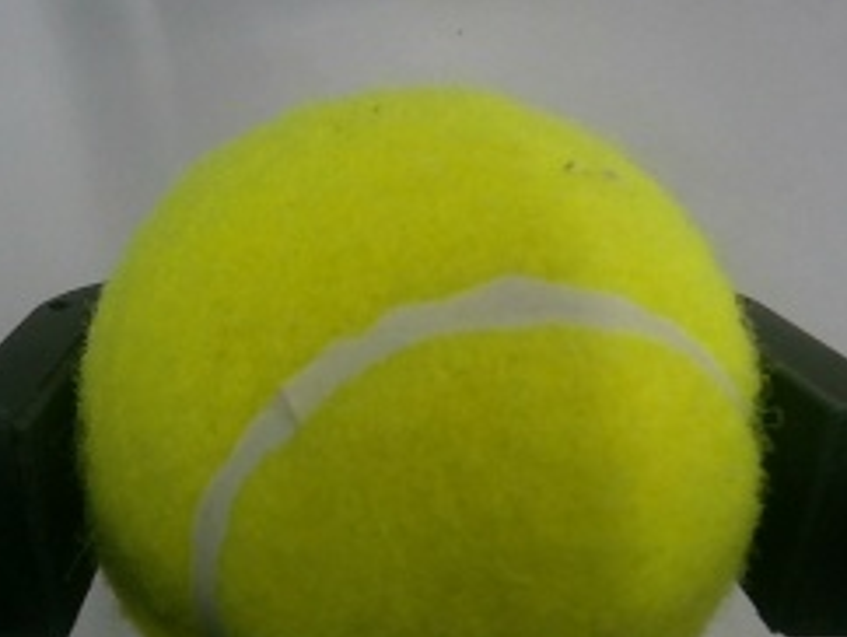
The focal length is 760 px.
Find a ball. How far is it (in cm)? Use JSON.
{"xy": [421, 379], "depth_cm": 5.7}
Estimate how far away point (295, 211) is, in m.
0.06
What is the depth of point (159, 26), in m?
0.17
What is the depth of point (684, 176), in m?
0.14
